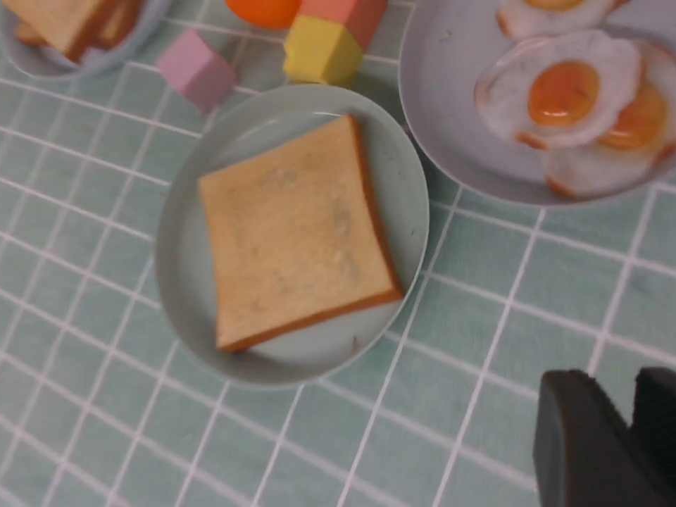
(1) What depth would a depth sensor at the camera report for the point at <530, 103>?
Solution: 348 mm
(2) Could you check if the point at <605, 49> is closer to the camera than 100 mm?
Solution: nope
(3) Depth of the point at <45, 196> from the viewer?
Solution: 509 mm
(4) Tell me the distance from the camera to the point at <227, 148>.
Solution: 431 mm
